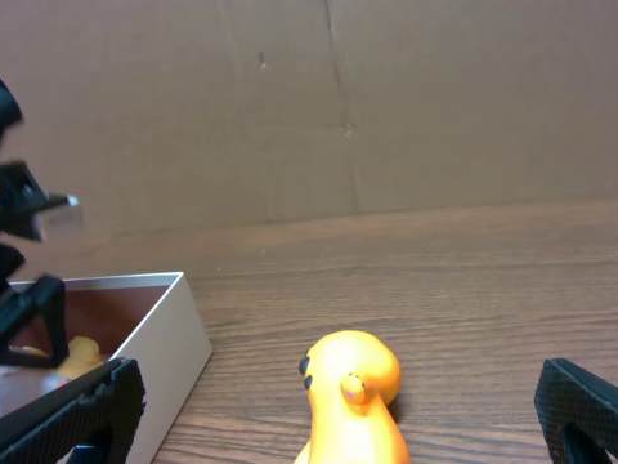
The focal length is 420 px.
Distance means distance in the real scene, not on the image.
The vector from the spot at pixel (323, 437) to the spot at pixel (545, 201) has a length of 482 millimetres.
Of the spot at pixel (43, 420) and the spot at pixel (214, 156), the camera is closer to the spot at pixel (43, 420).
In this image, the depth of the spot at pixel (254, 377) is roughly 369 millimetres.
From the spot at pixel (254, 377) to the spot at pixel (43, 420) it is 315 millimetres.
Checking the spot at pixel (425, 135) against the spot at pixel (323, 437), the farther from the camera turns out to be the spot at pixel (425, 135).
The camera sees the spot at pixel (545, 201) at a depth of 561 millimetres.
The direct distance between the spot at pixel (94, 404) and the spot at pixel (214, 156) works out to 591 millimetres.
